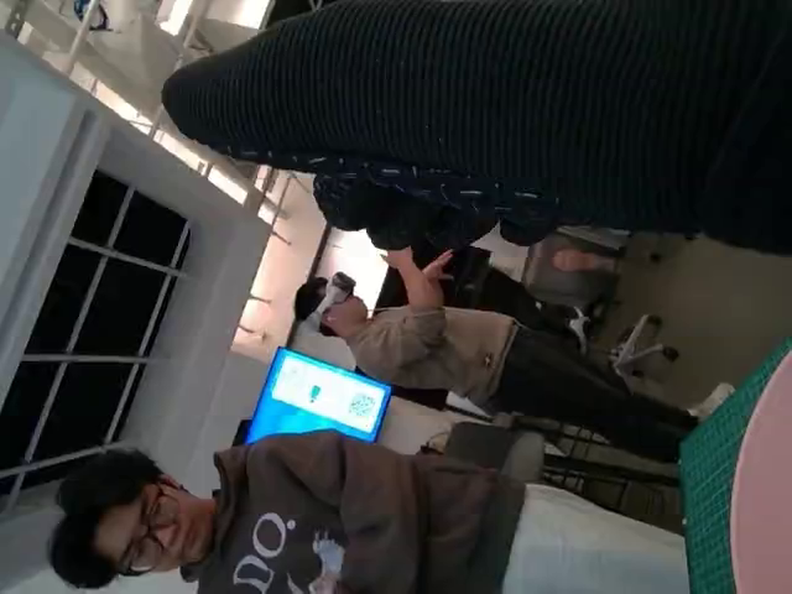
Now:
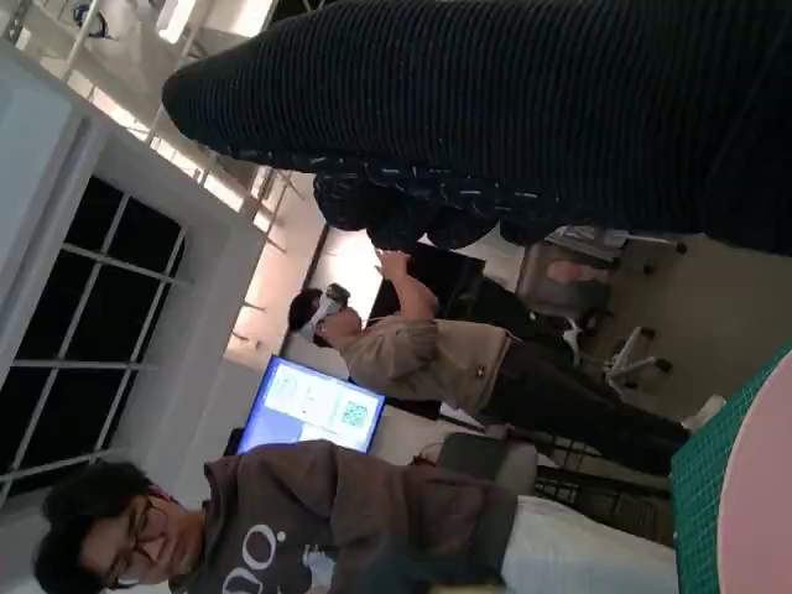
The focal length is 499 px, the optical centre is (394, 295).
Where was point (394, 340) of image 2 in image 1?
[401, 328]
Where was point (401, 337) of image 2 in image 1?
[408, 324]
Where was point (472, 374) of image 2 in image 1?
[479, 362]
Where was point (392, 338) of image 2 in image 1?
[399, 325]
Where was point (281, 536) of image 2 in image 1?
[291, 524]
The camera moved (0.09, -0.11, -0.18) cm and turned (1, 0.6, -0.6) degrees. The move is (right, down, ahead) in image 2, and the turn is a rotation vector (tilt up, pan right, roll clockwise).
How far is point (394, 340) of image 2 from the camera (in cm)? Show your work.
Same point in image 1: (401, 328)
Lens distortion: small
Corrected for the turn = (401, 328) rotated by (-1, -0.6, 0.6) degrees = (395, 337)
Parallax in y = 337 - 340 = -3 px, too small to triangulate
Estimated depth ≈ 140.2 cm
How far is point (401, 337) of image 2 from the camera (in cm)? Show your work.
Same point in image 1: (408, 324)
Lens distortion: small
Corrected for the turn = (408, 324) rotated by (-1, -0.6, 0.6) degrees = (402, 333)
Parallax in y = 333 - 337 = -4 px, too small to triangulate
Estimated depth ≈ 139.0 cm
